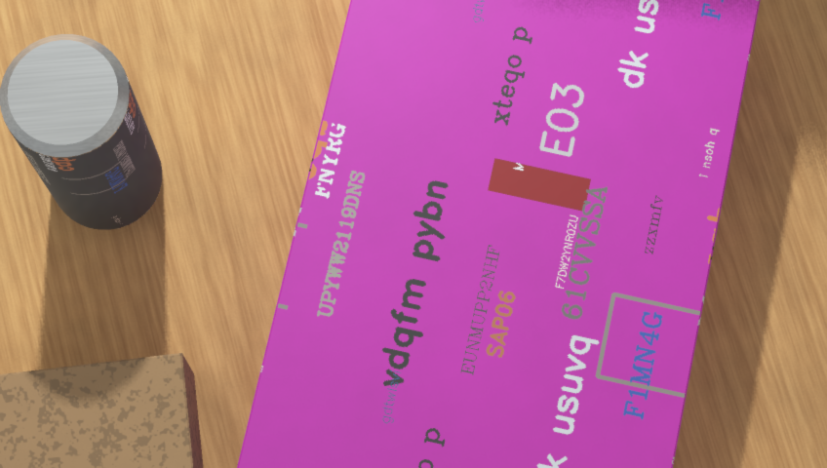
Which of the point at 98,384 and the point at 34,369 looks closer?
the point at 98,384

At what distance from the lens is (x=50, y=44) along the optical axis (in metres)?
0.760

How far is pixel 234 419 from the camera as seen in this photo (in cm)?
86.0

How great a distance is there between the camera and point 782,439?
864 mm

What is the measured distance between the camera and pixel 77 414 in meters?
0.800

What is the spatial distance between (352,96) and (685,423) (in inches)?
8.57

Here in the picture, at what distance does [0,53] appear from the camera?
0.899m

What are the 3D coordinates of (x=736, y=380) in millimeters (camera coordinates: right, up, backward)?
(152, -69, -870)

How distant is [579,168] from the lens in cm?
83.4

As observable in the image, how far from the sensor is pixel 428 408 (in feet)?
2.647

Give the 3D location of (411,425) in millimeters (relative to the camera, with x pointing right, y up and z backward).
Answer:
(-1, -83, -805)

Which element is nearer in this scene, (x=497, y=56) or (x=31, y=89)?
(x=31, y=89)

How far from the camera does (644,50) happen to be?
84.8cm

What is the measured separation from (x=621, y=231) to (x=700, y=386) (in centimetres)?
9.4

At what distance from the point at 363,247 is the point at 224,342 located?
0.302 ft

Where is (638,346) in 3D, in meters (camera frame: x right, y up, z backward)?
(0.099, -0.050, -0.815)

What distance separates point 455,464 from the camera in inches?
31.54

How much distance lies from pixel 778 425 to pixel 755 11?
19.3cm

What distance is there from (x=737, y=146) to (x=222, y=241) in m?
0.253

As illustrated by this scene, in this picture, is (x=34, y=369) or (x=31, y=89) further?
(x=34, y=369)
